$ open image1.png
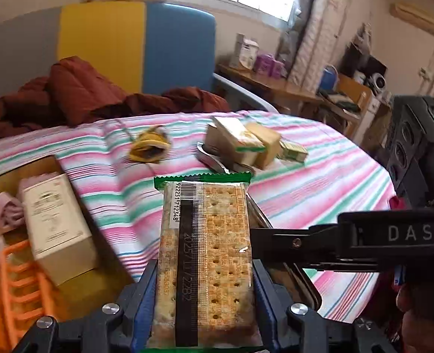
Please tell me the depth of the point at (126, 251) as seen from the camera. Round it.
22 centimeters
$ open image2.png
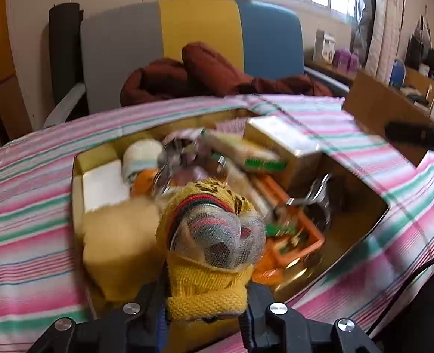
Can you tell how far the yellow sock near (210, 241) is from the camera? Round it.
8 centimeters
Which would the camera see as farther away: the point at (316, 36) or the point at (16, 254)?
the point at (316, 36)
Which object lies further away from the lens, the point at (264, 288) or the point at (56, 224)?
the point at (56, 224)
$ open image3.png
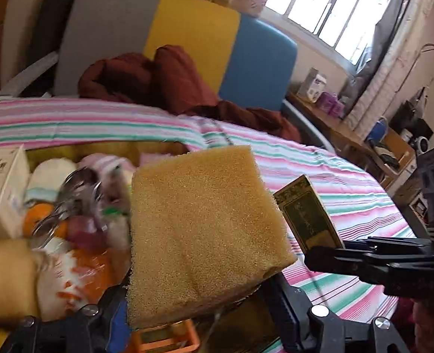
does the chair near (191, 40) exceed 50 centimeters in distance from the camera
yes
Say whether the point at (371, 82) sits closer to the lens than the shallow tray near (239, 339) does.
no
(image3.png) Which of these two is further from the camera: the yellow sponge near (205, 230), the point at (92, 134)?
the point at (92, 134)
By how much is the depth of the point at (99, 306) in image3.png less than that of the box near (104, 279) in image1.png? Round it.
12 centimeters
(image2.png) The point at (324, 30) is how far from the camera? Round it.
128 centimeters
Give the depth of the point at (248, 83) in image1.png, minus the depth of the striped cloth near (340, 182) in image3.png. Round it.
55 centimeters
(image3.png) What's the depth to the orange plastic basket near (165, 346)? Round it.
14 centimeters
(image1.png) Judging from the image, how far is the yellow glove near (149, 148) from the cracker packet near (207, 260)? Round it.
27 centimeters
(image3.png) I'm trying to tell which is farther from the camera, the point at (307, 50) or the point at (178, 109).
the point at (307, 50)
